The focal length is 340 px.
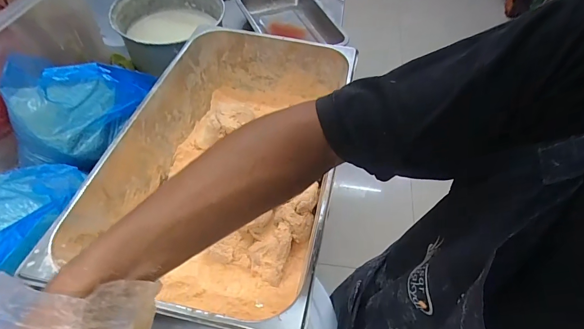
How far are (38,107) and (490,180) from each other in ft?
1.884

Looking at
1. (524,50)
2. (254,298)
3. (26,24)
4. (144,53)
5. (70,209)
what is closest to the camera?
(524,50)

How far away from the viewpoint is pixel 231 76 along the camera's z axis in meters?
0.742

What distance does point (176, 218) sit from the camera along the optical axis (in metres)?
0.229

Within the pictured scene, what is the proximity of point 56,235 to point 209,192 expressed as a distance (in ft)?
0.945

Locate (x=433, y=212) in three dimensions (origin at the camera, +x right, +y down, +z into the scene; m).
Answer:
(0.147, 0.050, 0.344)

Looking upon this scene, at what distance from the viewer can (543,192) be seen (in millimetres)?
200

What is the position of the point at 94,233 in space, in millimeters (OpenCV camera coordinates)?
(-265, 93, 476)

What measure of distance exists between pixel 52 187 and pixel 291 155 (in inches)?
14.84

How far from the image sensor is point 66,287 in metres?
0.191

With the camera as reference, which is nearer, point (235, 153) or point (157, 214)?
point (157, 214)

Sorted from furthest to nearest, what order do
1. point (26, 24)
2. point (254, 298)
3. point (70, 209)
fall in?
point (26, 24) > point (254, 298) > point (70, 209)

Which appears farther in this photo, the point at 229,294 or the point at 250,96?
the point at 250,96

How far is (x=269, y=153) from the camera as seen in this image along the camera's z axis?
265mm

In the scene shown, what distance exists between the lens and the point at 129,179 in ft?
1.771

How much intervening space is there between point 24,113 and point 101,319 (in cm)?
45.0

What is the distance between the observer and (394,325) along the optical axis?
13.47 inches

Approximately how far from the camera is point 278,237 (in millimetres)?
509

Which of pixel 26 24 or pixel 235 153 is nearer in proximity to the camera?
pixel 235 153

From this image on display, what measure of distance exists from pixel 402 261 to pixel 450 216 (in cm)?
10.3

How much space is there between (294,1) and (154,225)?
95.1 centimetres

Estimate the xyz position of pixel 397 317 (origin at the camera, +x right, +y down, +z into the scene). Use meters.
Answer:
(0.107, 0.154, 0.335)

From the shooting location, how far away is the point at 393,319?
1.118 ft
